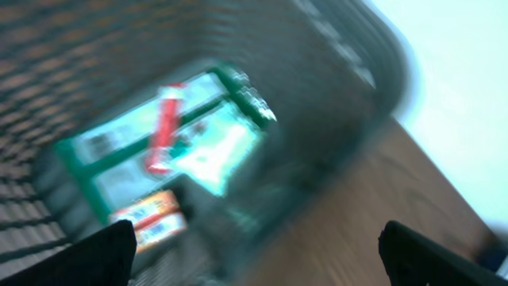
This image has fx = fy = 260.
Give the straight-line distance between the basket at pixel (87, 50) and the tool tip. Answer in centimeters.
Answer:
About 30.9 cm
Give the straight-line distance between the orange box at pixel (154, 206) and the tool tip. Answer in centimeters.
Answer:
About 28.4 cm
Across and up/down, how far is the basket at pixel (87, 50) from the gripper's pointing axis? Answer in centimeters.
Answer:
19.3 cm to the left, 3.9 cm up
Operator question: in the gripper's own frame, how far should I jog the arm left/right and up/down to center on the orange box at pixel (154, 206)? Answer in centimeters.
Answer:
13.5 cm to the left, 15.3 cm down
